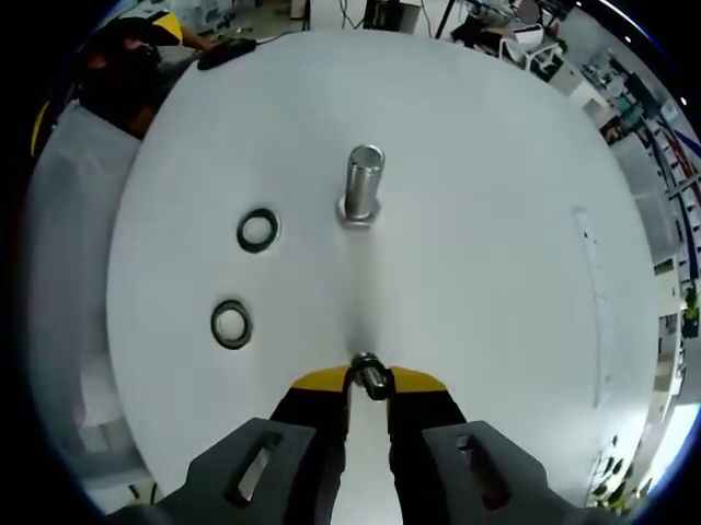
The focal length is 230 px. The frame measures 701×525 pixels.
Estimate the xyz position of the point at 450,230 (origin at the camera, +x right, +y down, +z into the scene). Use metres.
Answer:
(0.073, -0.030, 0.175)

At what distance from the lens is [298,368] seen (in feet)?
0.463

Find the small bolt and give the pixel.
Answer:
[370, 375]

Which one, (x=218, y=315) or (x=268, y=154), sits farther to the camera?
(x=268, y=154)

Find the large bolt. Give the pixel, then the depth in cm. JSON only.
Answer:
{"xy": [362, 186], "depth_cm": 12.2}

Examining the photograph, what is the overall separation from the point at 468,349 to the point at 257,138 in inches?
10.17

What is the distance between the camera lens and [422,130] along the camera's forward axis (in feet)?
0.658

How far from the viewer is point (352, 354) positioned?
5.77 inches

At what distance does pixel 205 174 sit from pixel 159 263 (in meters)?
0.091

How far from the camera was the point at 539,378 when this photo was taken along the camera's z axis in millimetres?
152

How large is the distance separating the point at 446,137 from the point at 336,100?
0.123 m

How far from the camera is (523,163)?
0.692ft

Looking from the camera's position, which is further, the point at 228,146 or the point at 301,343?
the point at 228,146

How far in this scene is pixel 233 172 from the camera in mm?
171

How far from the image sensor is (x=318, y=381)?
88mm

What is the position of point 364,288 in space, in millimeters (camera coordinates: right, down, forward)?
(3, 14, 158)

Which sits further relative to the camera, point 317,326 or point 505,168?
point 505,168

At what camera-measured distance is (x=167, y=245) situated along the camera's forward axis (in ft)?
0.493

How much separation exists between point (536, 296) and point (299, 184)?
0.232m
